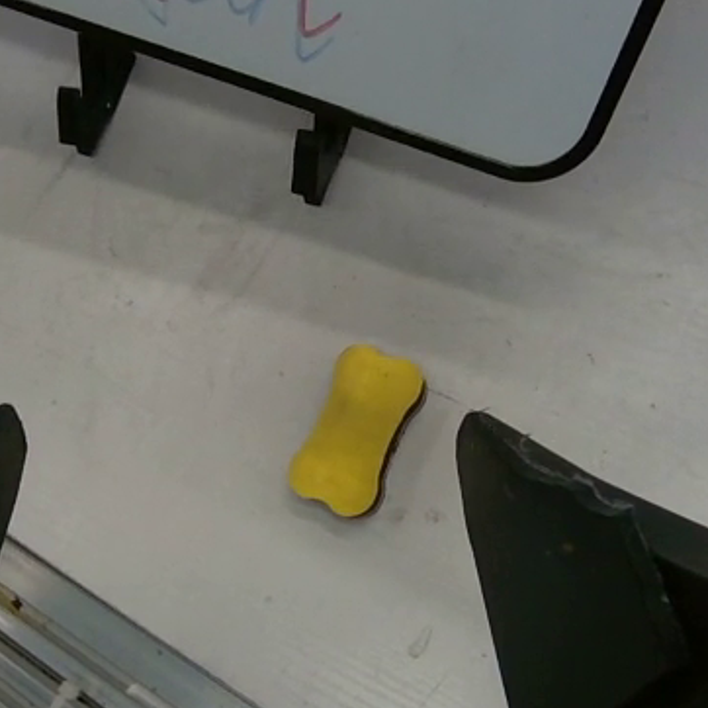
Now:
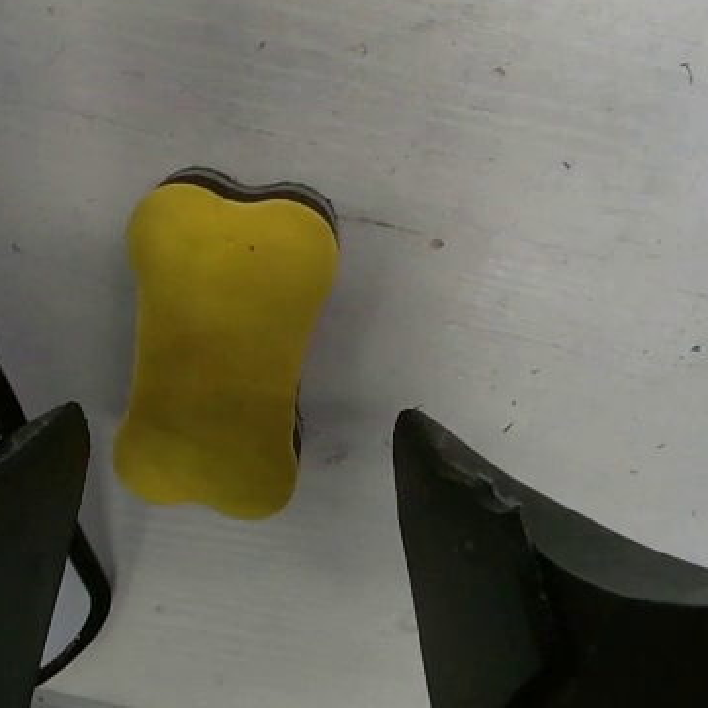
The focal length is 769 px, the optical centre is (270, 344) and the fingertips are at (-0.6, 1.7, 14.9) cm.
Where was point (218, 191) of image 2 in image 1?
[378, 351]
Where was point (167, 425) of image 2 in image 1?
[321, 451]
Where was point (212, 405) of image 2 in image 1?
[345, 444]
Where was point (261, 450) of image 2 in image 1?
[363, 475]
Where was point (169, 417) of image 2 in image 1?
[322, 447]
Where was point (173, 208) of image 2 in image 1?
[357, 350]
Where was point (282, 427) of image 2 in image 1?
[376, 465]
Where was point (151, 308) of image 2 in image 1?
[334, 392]
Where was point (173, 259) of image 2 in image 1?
[351, 371]
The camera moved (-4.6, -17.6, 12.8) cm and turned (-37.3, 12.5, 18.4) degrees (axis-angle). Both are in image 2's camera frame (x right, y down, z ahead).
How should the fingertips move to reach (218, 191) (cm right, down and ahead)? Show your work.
Same point in image 1: (378, 351)
Lens distortion: small
Without the rotation = (378, 351) rotated by (37.3, -12.5, -18.4) degrees = (110, -237)
Shift in y = -237 - 191 = -428 px
Pixels from centre = -237 - 344 = -581 px
Depth = (focal length · move down - pixels from centre · move ahead) / shift = (769 · (-17.6) - (-581) · 12.8) / (-428) = (-13534.4 - (-7436.8)) / (-428) = -6097.6 / (-428) = 14.2 cm
Right of the camera = (x - centre x) · depth / focal length = (218 - 270) · 14.2 / 769 = -1.0 cm
Down from the camera = (y - centre y) · depth / focal length = (191 - 344) · 14.2 / 769 = -2.8 cm
From the fingertips = (right, down, depth) - fingertips = (-1.0, -2.8, 14.2) - (-0.6, 1.7, 14.9) = (-0.4, -4.5, -0.7) cm
Between the fingers? no
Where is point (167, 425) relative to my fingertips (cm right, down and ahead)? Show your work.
Same point in image 1: (321, 451)
Lens distortion: small
Without the rotation = (321, 451) rotated by (37.3, -12.5, -18.4) degrees = (89, -78)
Shift in y = -78 - 425 = -503 px
Pixels from centre = -78 - 344 = -422 px
Depth = (focal length · move down - pixels from centre · move ahead) / shift = (769 · (-17.6) - (-422) · 12.8) / (-503) = (-13534.4 - (-5401.6)) / (-503) = -8132.8 / (-503) = 16.2 cm
Right of the camera = (x - centre x) · depth / focal length = (167 - 270) · 16.2 / 769 = -2.2 cm
Down from the camera = (y - centre y) · depth / focal length = (425 - 344) · 16.2 / 769 = 1.7 cm
From the fingertips = (right, down, depth) - fingertips = (-2.2, 1.7, 16.2) - (-0.6, 1.7, 14.9) = (-1.6, 0.0, 1.3) cm
Between the fingers? maybe
